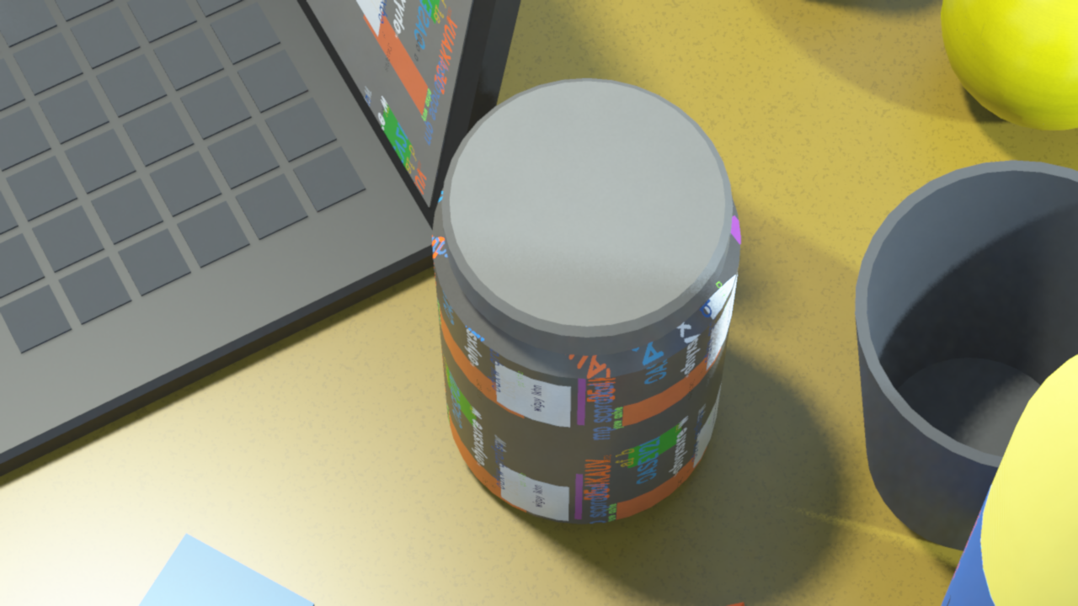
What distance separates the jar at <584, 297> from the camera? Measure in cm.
Roughly 64.3 centimeters
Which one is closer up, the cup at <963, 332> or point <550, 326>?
Point <550, 326>
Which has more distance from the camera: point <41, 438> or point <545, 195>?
Point <41, 438>
